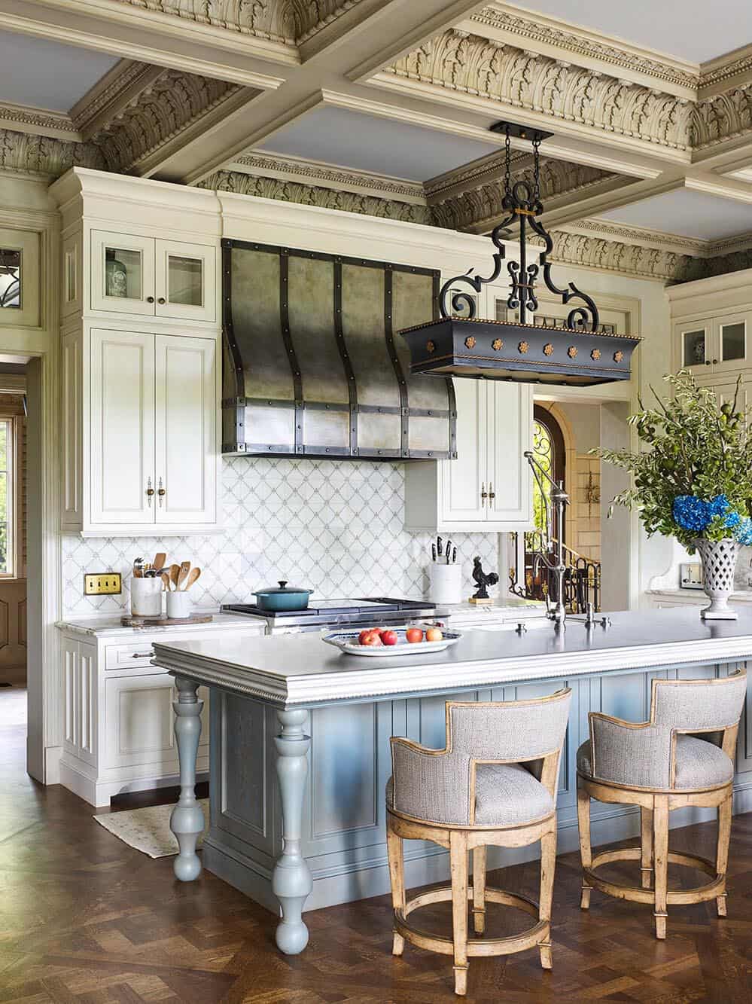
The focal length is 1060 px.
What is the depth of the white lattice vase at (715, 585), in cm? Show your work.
Endpoints: (718, 541), (718, 621)
True size: about 37.8 cm
Size in the image = 621 - 541 = 80 px
Depth = focal length * true size / size in the image = 1060 * 37.8 / 80 = 500.9 cm
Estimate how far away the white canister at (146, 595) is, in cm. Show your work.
Endpoints: (146, 577), (146, 617)
True size: about 22.2 cm
Size in the image = 617 - 577 = 40 px
Depth = focal length * true size / size in the image = 1060 * 22.2 / 40 = 588.3 cm
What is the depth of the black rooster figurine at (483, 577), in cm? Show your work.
Endpoints: (477, 555), (477, 600)
True size: about 29.6 cm
Size in the image = 600 - 555 = 45 px
Depth = focal length * true size / size in the image = 1060 * 29.6 / 45 = 697.2 cm
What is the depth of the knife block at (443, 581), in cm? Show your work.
Endpoints: (445, 563), (445, 605)
True size: about 27.1 cm
Size in the image = 605 - 563 = 42 px
Depth = focal length * true size / size in the image = 1060 * 27.1 / 42 = 684.0 cm
